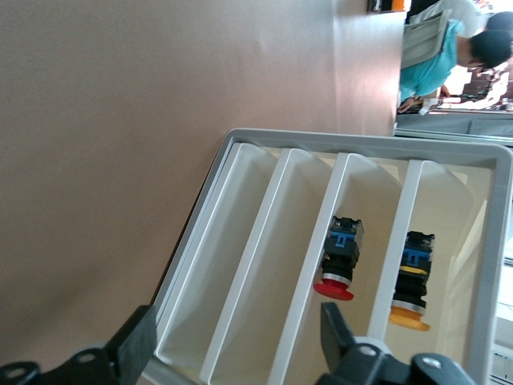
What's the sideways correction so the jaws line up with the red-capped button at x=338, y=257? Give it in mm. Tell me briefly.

Looks like 87 mm right.

